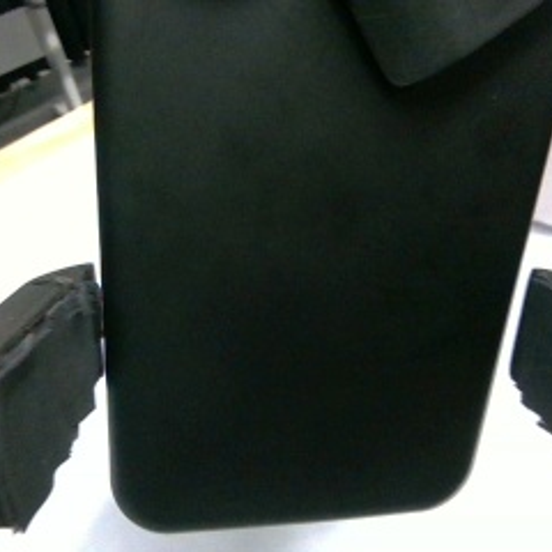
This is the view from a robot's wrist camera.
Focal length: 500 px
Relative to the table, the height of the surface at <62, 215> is 0.0 cm.
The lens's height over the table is 20.9 cm.
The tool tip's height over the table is 12.2 cm.
